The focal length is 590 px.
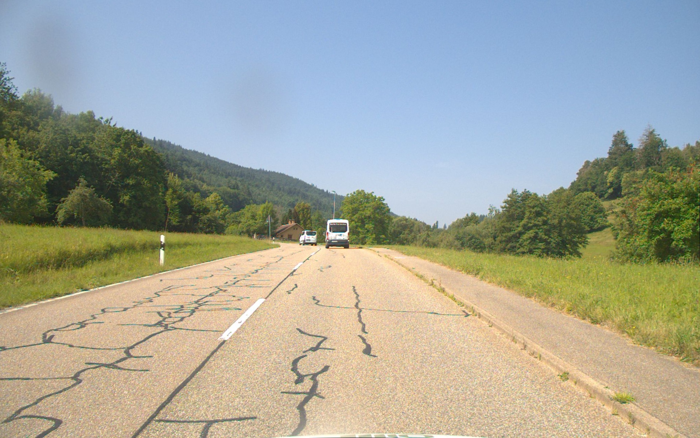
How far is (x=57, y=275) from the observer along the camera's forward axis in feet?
47.0

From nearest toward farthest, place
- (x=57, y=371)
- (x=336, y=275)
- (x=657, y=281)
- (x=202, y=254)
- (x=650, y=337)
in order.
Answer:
1. (x=57, y=371)
2. (x=650, y=337)
3. (x=657, y=281)
4. (x=336, y=275)
5. (x=202, y=254)

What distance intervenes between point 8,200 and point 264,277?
30384 mm

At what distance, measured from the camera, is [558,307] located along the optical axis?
10104mm

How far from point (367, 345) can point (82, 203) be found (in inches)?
2786

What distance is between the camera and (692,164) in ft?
118

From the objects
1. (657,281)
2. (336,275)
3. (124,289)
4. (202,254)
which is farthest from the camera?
(202,254)

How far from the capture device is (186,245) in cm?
2914

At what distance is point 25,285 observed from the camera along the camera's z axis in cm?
1212

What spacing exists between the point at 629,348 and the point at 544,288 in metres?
4.31

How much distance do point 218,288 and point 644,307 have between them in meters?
8.87

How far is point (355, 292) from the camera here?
12.8 m

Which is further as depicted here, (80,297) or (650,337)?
(80,297)

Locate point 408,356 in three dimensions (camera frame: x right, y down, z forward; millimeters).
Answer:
(608, 1549, 6797)

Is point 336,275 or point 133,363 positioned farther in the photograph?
point 336,275

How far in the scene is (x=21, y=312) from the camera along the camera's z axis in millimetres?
9415

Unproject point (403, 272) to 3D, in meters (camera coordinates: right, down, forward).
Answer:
(1.44, 1.66, 17.89)

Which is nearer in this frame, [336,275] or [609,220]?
[336,275]

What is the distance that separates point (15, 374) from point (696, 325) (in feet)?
24.8

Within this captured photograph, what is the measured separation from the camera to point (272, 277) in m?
16.0

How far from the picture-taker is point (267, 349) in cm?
689

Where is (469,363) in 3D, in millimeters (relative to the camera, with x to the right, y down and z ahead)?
(1240, 1542, 6428)

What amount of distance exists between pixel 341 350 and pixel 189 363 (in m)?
1.71
